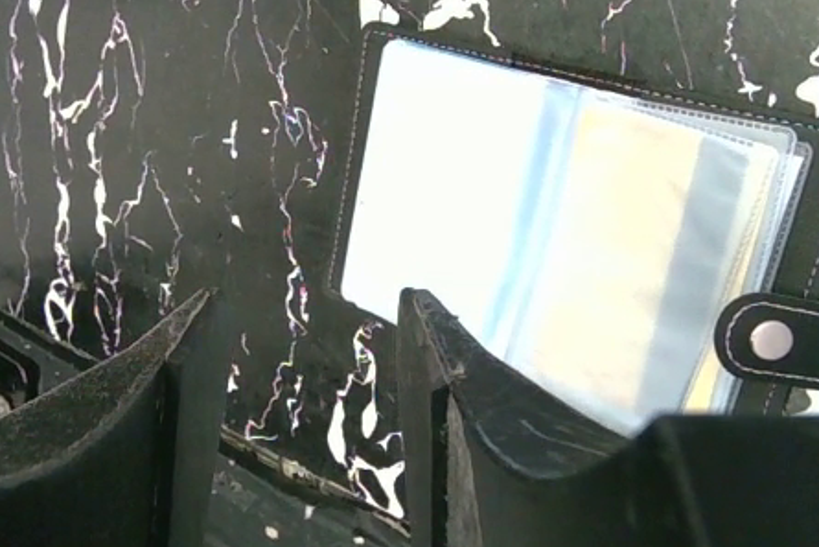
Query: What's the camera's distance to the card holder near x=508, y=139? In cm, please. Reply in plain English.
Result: Close to 24.8 cm.
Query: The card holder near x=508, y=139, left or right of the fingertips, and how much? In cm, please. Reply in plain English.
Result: I'd say 5.8 cm to the right.
